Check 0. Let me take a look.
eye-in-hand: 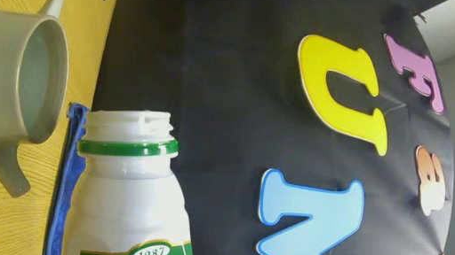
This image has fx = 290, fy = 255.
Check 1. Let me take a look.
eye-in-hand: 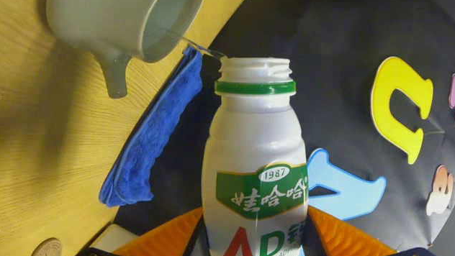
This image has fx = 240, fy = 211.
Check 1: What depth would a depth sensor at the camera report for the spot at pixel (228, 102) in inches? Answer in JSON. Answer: {"result_in": 3.6}
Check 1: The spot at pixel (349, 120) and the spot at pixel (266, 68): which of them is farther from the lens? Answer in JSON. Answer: {"result": "spot at pixel (349, 120)"}
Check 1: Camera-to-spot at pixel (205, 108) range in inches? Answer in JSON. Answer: {"result_in": 17.7}
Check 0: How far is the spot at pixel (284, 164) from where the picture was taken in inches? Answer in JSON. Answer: {"result_in": 18.8}
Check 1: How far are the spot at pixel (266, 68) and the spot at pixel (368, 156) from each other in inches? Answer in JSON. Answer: {"result_in": 19.0}
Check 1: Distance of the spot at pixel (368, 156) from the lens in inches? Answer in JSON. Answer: {"result_in": 17.6}
